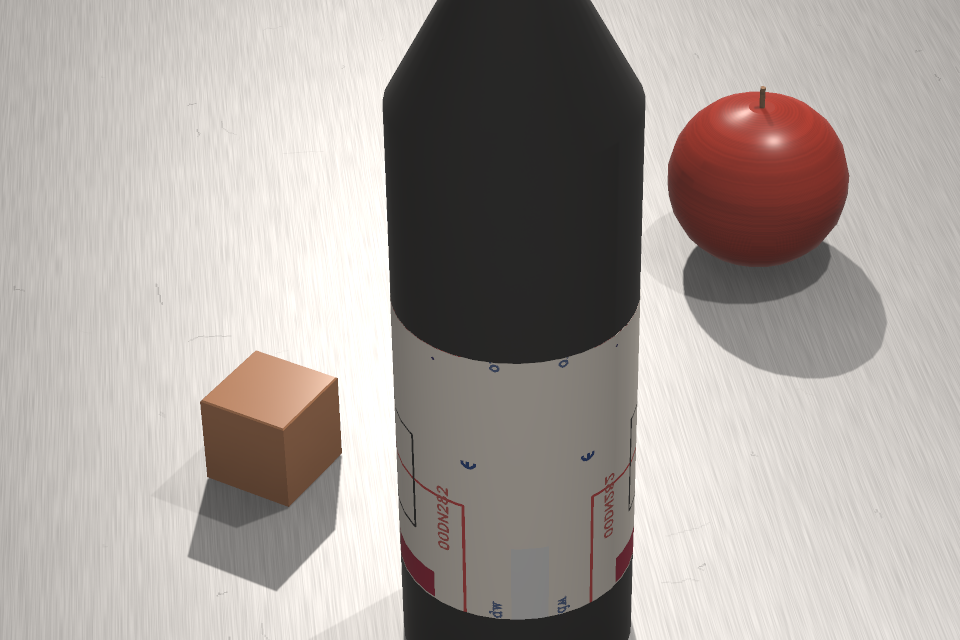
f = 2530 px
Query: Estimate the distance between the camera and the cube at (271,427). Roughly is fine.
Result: 102 cm
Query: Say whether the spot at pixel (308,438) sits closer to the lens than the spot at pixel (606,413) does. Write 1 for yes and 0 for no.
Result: 0
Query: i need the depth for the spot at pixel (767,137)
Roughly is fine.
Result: 113 cm
